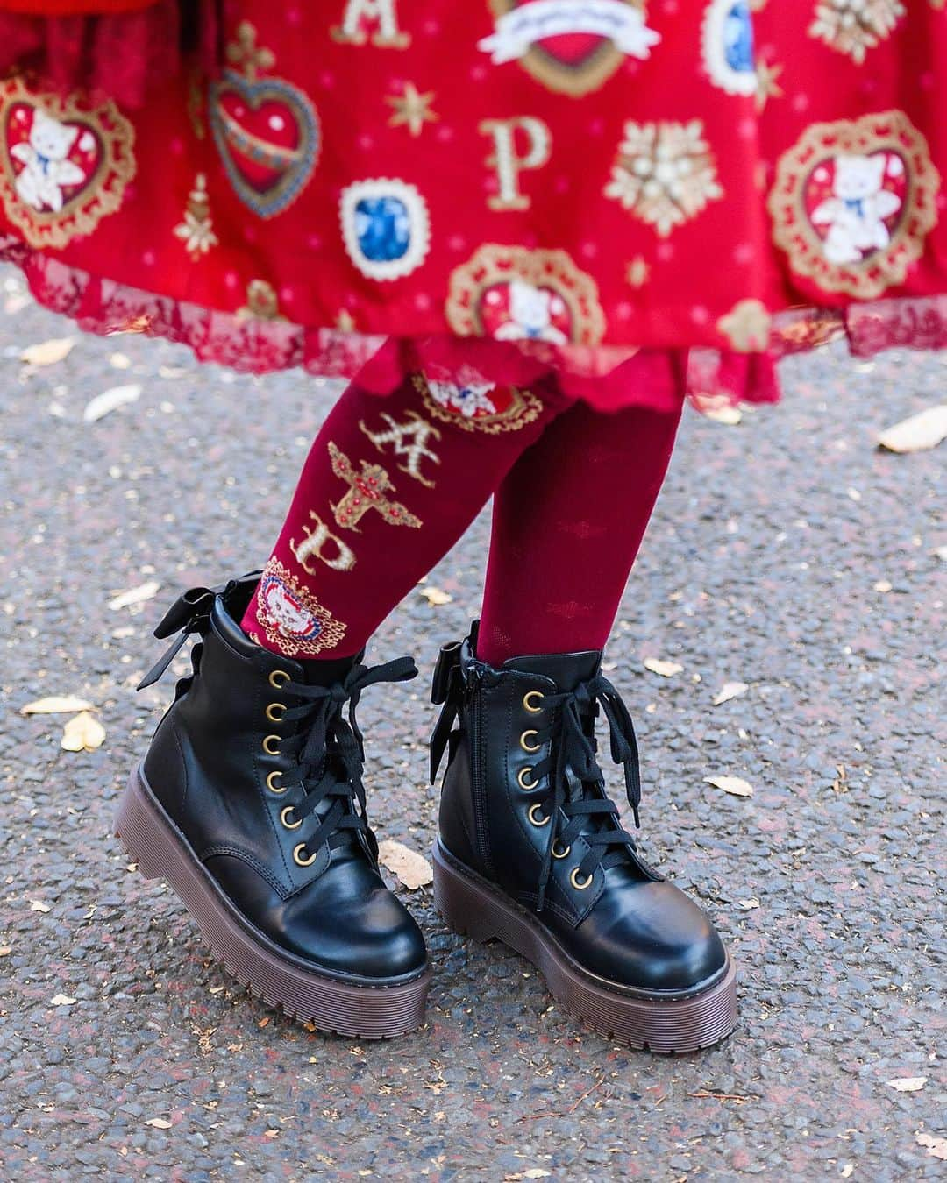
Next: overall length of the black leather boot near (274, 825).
0.26 m

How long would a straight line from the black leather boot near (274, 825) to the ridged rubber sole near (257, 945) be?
0.07 m

